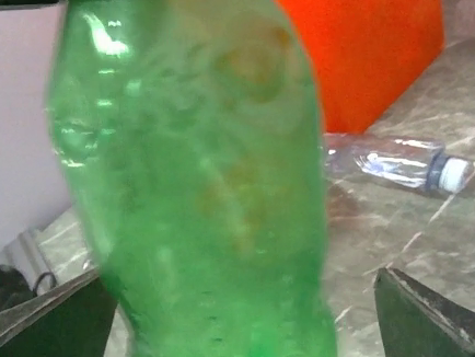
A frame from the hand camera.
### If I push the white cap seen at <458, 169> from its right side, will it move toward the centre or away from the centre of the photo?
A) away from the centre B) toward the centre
B)

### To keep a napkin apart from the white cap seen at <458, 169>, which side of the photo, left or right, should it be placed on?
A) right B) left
B)

